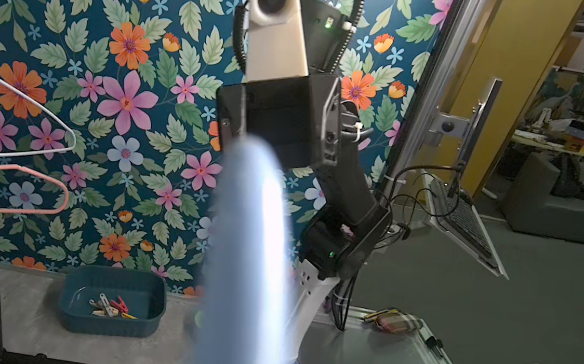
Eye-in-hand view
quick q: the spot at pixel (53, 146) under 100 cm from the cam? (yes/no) yes
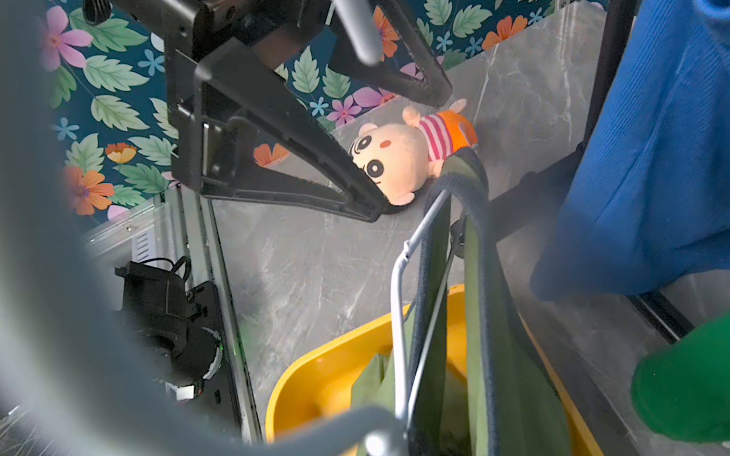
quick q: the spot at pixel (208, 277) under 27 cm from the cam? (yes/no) no
